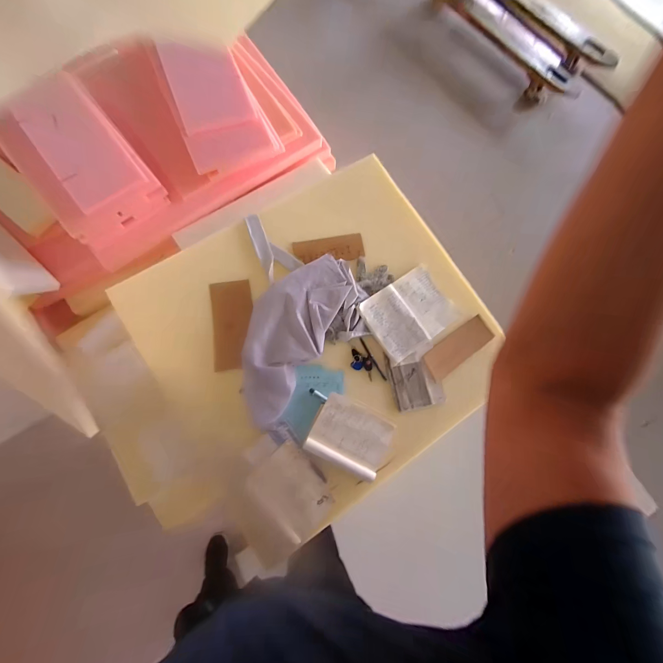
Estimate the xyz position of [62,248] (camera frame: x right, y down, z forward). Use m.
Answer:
(-1.036, -0.318, 1.134)

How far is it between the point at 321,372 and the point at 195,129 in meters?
0.957

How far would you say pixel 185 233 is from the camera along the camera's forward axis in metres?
1.143

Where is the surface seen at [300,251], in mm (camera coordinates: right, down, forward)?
(-90, -233, 861)

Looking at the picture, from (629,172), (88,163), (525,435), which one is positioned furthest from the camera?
(88,163)

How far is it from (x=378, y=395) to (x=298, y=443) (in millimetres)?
244

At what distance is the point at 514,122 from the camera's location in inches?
80.52

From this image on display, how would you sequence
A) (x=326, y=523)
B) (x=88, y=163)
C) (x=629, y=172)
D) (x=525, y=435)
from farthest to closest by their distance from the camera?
1. (x=88, y=163)
2. (x=326, y=523)
3. (x=525, y=435)
4. (x=629, y=172)

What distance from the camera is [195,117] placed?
1.019 meters

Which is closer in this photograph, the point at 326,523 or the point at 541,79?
the point at 326,523

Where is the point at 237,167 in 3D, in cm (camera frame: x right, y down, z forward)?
(-35.6, -61.6, 110.9)

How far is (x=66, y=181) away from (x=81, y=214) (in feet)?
0.410

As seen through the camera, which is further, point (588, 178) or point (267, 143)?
point (267, 143)

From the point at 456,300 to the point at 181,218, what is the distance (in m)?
1.021

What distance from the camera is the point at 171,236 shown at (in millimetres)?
1125

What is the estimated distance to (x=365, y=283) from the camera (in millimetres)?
857

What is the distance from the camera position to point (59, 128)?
97.0 cm

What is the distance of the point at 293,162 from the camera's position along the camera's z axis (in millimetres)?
1193

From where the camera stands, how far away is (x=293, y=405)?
76.3 cm

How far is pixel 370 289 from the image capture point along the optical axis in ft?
2.827

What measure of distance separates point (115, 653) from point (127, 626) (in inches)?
2.29

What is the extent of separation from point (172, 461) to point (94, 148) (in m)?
1.028

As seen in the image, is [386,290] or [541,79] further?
[541,79]
